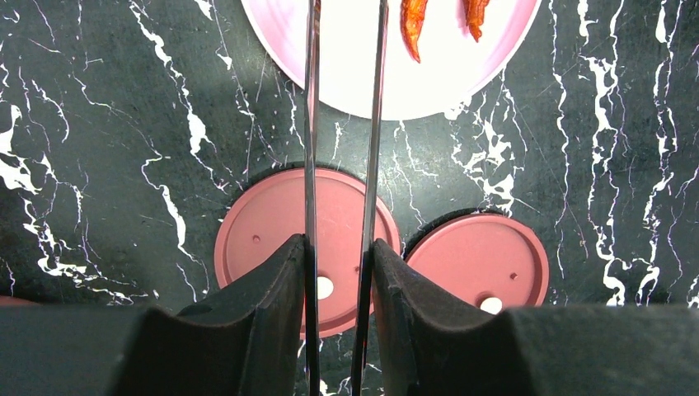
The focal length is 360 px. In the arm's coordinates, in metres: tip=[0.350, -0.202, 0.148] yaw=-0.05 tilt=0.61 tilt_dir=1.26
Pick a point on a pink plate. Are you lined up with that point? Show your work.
Pink plate: pixel (428, 86)
Where the gripper would land if lowered straight down: (310, 175)
Error right in the picture ≈ 0.083 m
Error up in the picture ≈ 0.065 m
Picture right, in the arm's axes = (cos(yaw), sin(yaw)) = (cos(-0.05), sin(-0.05)) = (0.999, -0.050)
Picture up, in the arm's axes = (-sin(yaw), cos(yaw)) = (0.050, 0.999)
Move = error right × picture right + error up × picture up = 0.083 × (0.999, -0.050) + 0.065 × (0.050, 0.999) = (0.086, 0.061) m
Goal = tip + move = (0.350, -0.202) + (0.086, 0.061) = (0.436, -0.141) m
Length of the move = √(0.086² + 0.061²) = 0.105 m
Lined up (within 0.02 m)? 0.105 ≥ 0.02, so no
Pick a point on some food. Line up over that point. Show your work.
Food: pixel (411, 24)
Where the gripper would land if lowered straight down: (310, 175)
Error right in the picture ≈ 0.069 m
Error up in the picture ≈ 0.105 m
Picture right, in the arm's axes = (cos(yaw), sin(yaw)) = (cos(-0.05), sin(-0.05)) = (0.999, -0.050)
Picture up, in the arm's axes = (-sin(yaw), cos(yaw)) = (0.050, 0.999)
Move = error right × picture right + error up × picture up = 0.069 × (0.999, -0.050) + 0.105 × (0.050, 0.999) = (0.074, 0.101) m
Goal = tip + move = (0.350, -0.202) + (0.074, 0.101) = (0.424, -0.101) m
Length of the move = √(0.074² + 0.101²) = 0.125 m
Already lined up (within 0.02 m)? 0.125 ≥ 0.02, so no
